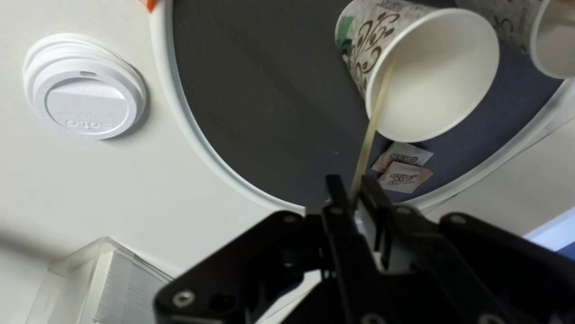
Operator: What's the distance to the thin pale stirrer seen at (x=375, y=112) from the camera position? Reply in plain English.
Robot: The z-distance from the camera to the thin pale stirrer seen at (x=375, y=112) is 20.1 centimetres.
Operator: Say the depth of the surface at (x=318, y=182). Reply in plain English.
Robot: The depth of the surface at (x=318, y=182) is 40.2 centimetres.
Operator: Tell me if the surface at (x=7, y=87) is farther away than the surface at (x=461, y=57). Reply YES or NO.
Robot: YES
Operator: depth from camera for the surface at (x=18, y=254)
Reply in plain English.
Robot: From the lens, the surface at (x=18, y=254) is about 41.0 centimetres away.
Operator: distance from the thin pale stirrer seen at (x=375, y=112) to the surface at (x=18, y=254)? Reply in plain English.
Robot: Going straight from the thin pale stirrer seen at (x=375, y=112) to the surface at (x=18, y=254) covers 46.4 centimetres.
Operator: Compute the depth of the surface at (x=325, y=160) in camera coordinates. Reply in plain English.
Robot: Measured from the camera, the surface at (x=325, y=160) is 38.2 centimetres away.
Operator: Check whether the distance from the camera to the surface at (x=134, y=303) is below 80 centimetres. Reply YES or NO.
Robot: YES
Operator: How much distance separates the camera from the surface at (x=450, y=168)? Reply in plain English.
Robot: Seen from the camera, the surface at (x=450, y=168) lies at a depth of 43.1 centimetres.
